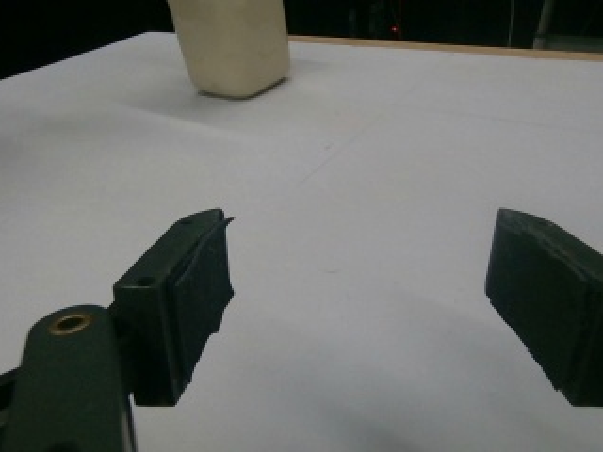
1. As seen in the photo, which lies farther from the camera: the point at column 296, row 172 or the point at column 63, row 72?
the point at column 63, row 72
2. The point at column 530, row 302 further away than the point at column 68, row 215? Write 1 for yes and 0 for no.
0
3. Which is closer to the camera if you compare the point at column 466, row 70 and the point at column 142, row 166?
the point at column 142, row 166
4. What's the camera depth reading for the point at column 421, row 119?
29.9 cm
5. How distant is the point at column 68, row 215 from the point at column 530, row 302?
25.9 cm
6. What is the direct line distance between the point at column 296, row 172 and the point at column 466, row 70?
21.8 cm
7. Taking depth into account, what's the distance between the point at column 142, row 166 and the point at column 63, row 72?
32.6 cm
